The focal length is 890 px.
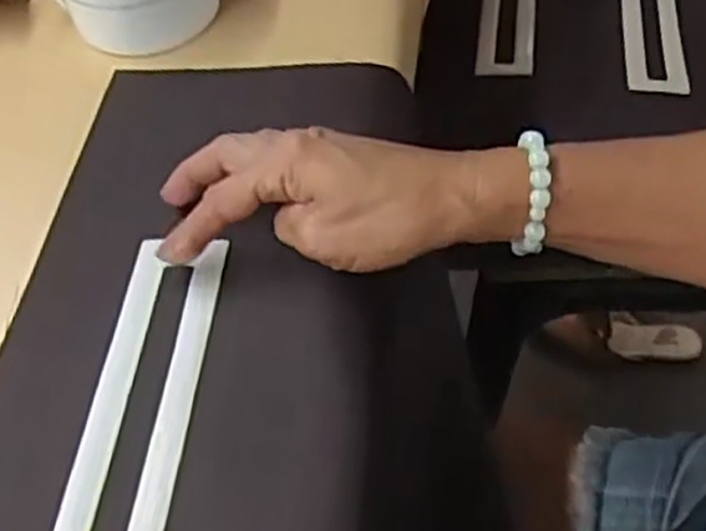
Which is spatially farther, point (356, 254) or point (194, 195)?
point (194, 195)

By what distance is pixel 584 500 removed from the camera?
18.04 inches

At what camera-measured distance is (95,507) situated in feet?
1.113

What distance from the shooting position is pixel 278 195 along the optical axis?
362 millimetres

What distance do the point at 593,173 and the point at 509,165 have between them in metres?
0.032

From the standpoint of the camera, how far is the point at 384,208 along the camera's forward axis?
0.340 meters

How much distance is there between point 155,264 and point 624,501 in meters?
0.259

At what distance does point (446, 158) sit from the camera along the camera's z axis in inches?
13.99

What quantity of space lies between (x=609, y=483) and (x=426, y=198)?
0.212 metres

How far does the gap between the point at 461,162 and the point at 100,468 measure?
18.5cm

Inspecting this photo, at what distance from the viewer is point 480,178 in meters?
0.342

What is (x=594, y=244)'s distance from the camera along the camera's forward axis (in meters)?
0.354

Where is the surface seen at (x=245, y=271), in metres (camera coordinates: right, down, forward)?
(-0.048, 0.002, 0.403)

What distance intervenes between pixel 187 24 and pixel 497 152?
0.223m

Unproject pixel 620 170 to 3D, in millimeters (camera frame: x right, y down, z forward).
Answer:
(102, -36, 338)

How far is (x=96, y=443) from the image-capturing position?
14.05 inches

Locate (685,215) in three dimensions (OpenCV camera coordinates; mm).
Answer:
(127, -19, 339)

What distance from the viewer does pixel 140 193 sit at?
0.579 meters

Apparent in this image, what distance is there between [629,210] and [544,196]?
34 mm
